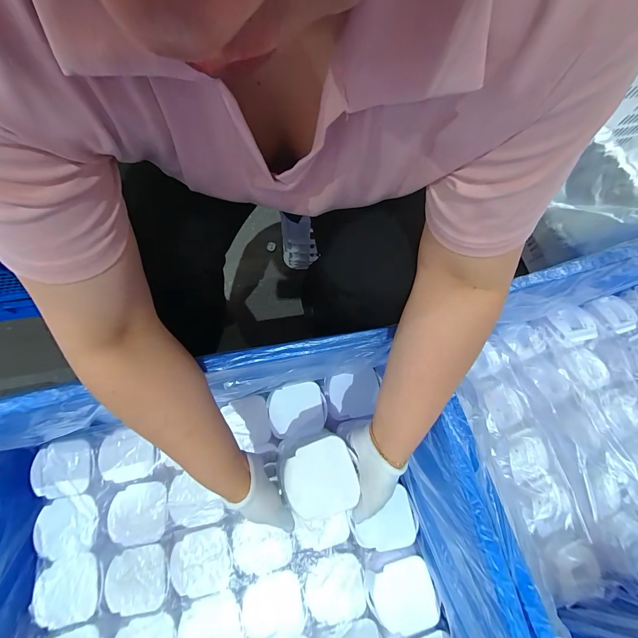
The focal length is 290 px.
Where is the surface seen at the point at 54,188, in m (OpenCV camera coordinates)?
(-0.157, -0.078, 0.175)

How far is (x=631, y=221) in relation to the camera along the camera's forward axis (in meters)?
0.551

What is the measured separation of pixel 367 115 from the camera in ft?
0.628

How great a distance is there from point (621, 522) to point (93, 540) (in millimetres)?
902

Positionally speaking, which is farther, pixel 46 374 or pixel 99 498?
pixel 46 374

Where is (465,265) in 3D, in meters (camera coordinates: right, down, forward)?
(0.137, -0.050, 0.274)

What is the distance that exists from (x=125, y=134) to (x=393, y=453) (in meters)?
0.369

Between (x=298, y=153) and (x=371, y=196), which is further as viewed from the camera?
(x=371, y=196)

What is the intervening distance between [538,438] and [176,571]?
669mm

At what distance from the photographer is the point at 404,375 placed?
321mm

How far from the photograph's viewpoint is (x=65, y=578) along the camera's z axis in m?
0.456

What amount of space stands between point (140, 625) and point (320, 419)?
1.318 ft

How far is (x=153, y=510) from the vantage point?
48.8 cm

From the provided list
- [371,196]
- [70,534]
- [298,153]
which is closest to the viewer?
[298,153]

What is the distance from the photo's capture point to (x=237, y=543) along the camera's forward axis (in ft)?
1.579

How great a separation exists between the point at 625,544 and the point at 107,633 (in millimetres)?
845

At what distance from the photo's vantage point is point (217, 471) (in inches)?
13.01

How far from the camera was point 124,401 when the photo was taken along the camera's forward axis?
0.277 m

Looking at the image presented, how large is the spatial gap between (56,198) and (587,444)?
2.652ft

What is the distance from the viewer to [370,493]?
352 mm

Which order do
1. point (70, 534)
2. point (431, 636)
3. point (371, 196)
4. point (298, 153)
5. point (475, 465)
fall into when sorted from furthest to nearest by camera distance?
point (70, 534), point (431, 636), point (475, 465), point (371, 196), point (298, 153)

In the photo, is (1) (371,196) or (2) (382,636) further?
(2) (382,636)

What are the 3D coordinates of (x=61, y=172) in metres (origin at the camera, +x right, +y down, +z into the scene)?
(-0.153, -0.087, 0.175)
